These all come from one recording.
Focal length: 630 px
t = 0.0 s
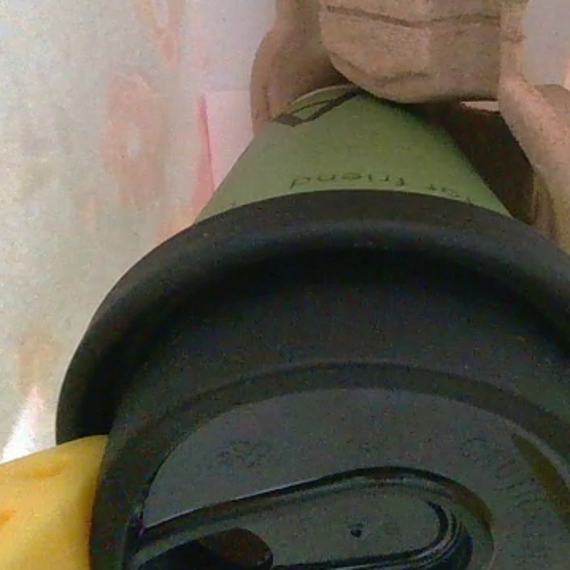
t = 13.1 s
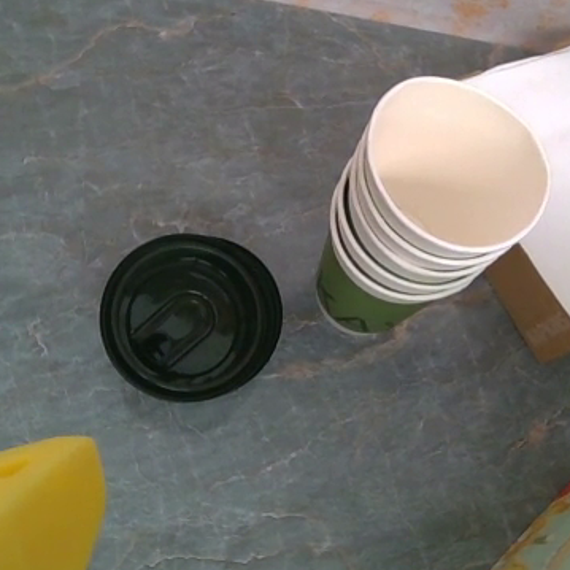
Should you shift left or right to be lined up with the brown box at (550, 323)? Right.
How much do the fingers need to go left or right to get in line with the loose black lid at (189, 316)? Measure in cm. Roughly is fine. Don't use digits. Nine centimetres left.
